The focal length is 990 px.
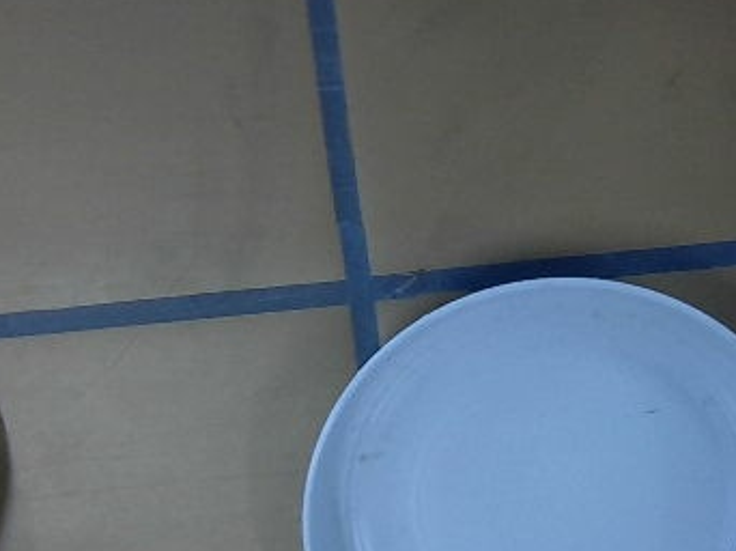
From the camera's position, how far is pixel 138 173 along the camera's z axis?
391mm

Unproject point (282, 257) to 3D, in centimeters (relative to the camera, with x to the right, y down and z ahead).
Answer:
(-3.2, -0.7, 39.2)

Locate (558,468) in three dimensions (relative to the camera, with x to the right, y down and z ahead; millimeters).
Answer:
(77, 78, 393)

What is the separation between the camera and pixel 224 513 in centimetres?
41.8

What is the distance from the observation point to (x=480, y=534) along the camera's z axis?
404 mm

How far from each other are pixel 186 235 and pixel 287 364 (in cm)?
6.4

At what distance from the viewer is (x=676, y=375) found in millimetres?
376

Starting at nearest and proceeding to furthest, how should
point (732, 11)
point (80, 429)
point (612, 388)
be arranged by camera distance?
point (732, 11) < point (612, 388) < point (80, 429)

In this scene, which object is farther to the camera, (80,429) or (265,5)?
(80,429)

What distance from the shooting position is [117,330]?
40.6 cm

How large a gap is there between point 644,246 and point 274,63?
0.155 m

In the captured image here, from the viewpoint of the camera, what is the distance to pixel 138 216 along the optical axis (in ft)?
1.294

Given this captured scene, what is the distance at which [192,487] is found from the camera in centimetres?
41.7

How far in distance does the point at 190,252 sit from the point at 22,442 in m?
0.108

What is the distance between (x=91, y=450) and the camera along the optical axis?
418mm

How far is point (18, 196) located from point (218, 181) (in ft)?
0.254

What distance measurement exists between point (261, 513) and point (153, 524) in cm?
4.5

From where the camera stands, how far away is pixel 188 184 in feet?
1.278

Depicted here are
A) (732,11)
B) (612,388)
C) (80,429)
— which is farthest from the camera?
(80,429)

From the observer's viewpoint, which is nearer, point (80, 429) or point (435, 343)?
point (435, 343)

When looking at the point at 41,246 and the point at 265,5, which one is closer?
the point at 265,5

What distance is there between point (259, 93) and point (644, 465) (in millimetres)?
209

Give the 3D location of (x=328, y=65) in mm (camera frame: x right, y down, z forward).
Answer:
(-14, -77, 373)
